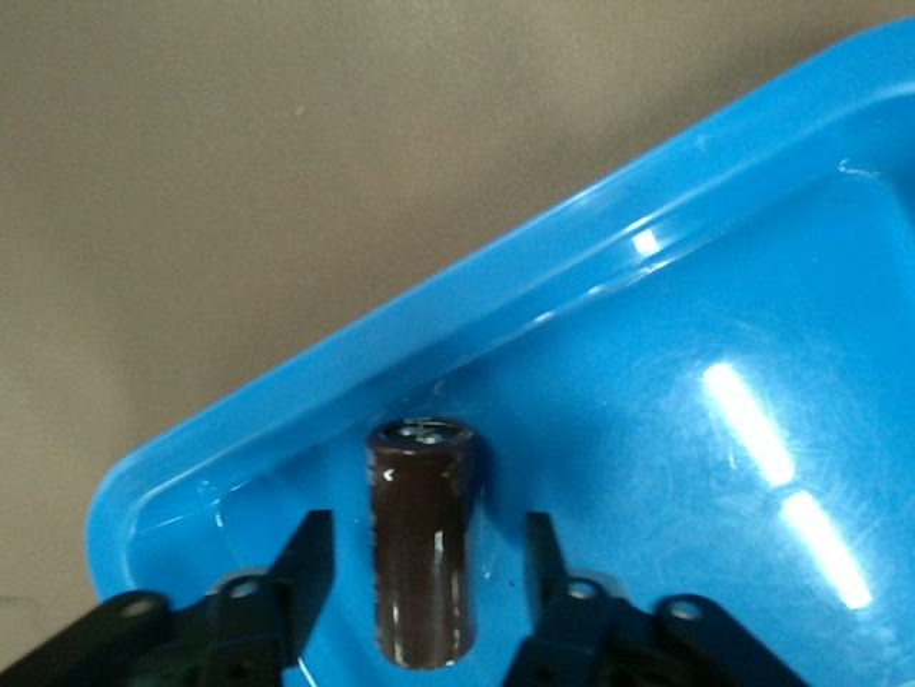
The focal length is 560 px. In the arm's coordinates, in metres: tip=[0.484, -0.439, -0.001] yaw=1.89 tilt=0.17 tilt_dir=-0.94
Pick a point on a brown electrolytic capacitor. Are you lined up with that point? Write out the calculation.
Brown electrolytic capacitor: at (422, 501)
Going straight down, the gripper lands at: (427, 559)
Error right in the image ~ 0.007 m
Error up in the image ~ 0.033 m
Image right, in the arm's axes = (cos(yaw), sin(yaw)) = (cos(1.89), sin(1.89)) = (-0.314, 0.949)
Image up, in the arm's axes = (-sin(yaw), cos(yaw)) = (-0.949, -0.314)
Move = error right * image right + error up * image up = 0.007 * (-0.314, 0.949) + 0.033 * (-0.949, -0.314) = (-0.034, -0.004) m
New position = tip + move = (0.484, -0.439) + (-0.034, -0.004) = (0.450, -0.443) m
Distance to move = sqrt((-0.034)**2 + (-0.004)**2) = 0.034 m
Lined up (within 0.02 m)? 0.034 >= 0.02, so no
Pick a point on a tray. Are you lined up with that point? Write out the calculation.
Tray: at (572, 272)
Going straight down, the gripper lands at: (427, 559)
Error right in the image ~ 0.041 m
Error up in the image ~ 0.085 m
Image right, in the arm's axes = (cos(yaw), sin(yaw)) = (cos(1.89), sin(1.89)) = (-0.314, 0.949)
Image up, in the arm's axes = (-sin(yaw), cos(yaw)) = (-0.949, -0.314)
Move = error right * image right + error up * image up = 0.041 * (-0.314, 0.949) + 0.085 * (-0.949, -0.314) = (-0.094, 0.012) m
New position = tip + move = (0.484, -0.439) + (-0.094, 0.012) = (0.390, -0.427) m
Distance to move = sqrt((-0.094)**2 + 0.012**2) = 0.095 m
Lined up (within 0.02 m)? 0.095 >= 0.02, so no
